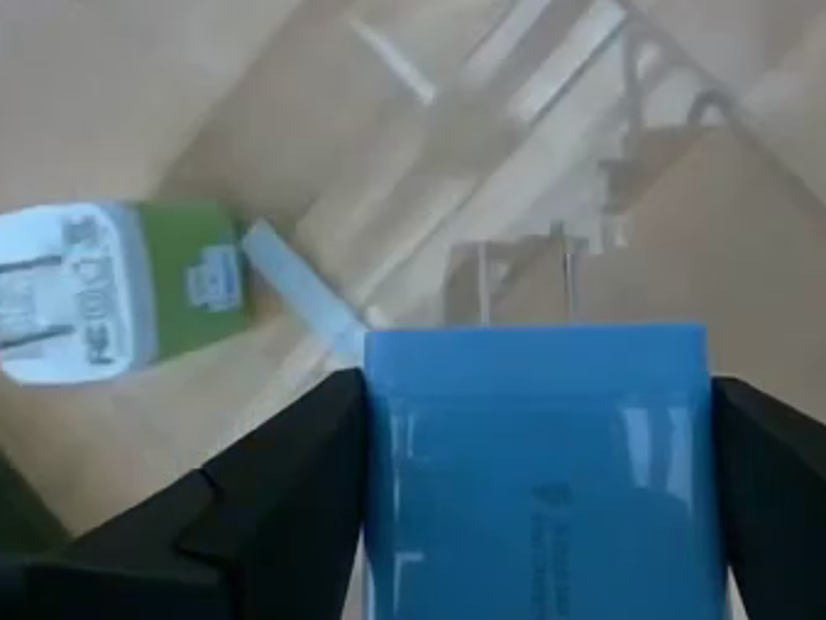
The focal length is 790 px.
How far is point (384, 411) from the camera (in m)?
0.097
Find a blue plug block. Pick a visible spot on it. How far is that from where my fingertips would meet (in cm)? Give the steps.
Where the fingertips would meet: at (532, 410), depth ≈ 11.0 cm
Blue plug block: at (541, 496), depth ≈ 9.4 cm
Forward = object depth - fingertip depth = 9.4 - 11.0 = -1.6 cm
Right of the fingertips ≈ 0.0 cm
Down from the fingertips ≈ 0.8 cm
Straight-line distance = √(forward² + right² + down²) = √((-1.6)² + 0.0² + 0.8²) = 1.8 cm
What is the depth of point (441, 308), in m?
0.164
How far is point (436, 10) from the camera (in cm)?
15.7
